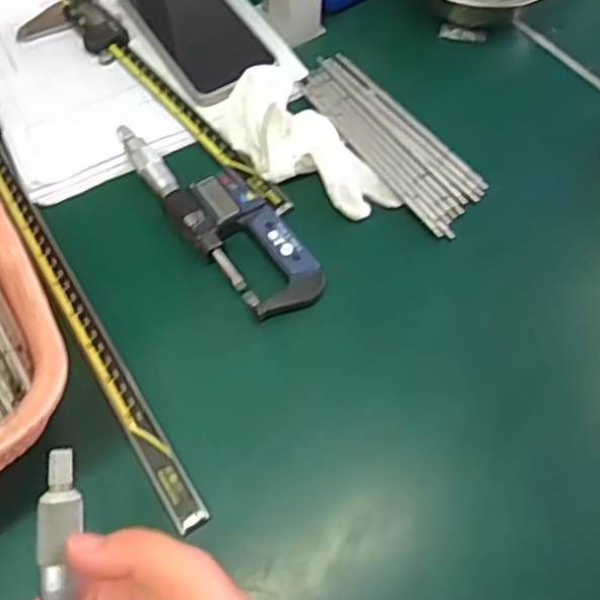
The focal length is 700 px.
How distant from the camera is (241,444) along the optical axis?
0.40 meters

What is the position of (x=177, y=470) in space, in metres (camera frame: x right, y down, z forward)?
(-0.066, 0.089, 0.380)

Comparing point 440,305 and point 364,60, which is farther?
point 364,60

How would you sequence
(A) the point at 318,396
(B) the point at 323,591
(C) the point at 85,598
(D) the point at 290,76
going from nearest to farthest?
(C) the point at 85,598
(B) the point at 323,591
(A) the point at 318,396
(D) the point at 290,76

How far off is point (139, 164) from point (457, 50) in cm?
27.1

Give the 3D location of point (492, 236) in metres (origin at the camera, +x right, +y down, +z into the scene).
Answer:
(0.126, -0.044, 0.461)

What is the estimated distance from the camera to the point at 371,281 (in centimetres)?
44.6

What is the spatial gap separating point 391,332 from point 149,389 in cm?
15.1

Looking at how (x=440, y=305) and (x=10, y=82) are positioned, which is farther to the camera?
(x=10, y=82)

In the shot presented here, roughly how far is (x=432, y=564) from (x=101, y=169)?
32.6cm

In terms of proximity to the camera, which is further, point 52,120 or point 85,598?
point 52,120

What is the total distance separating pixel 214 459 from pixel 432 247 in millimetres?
192

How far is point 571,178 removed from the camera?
0.49 meters

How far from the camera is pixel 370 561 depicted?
366 mm

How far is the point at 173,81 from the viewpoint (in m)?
0.51

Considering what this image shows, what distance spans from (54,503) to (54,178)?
25.6cm

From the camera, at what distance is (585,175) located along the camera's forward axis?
48.6 centimetres

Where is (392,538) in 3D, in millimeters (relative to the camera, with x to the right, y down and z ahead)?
(47, 121, 376)

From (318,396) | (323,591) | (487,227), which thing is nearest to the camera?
(323,591)

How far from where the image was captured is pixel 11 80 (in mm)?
518

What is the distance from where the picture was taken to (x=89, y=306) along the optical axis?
0.43 m

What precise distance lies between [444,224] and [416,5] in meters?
0.21

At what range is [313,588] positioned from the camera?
359 mm
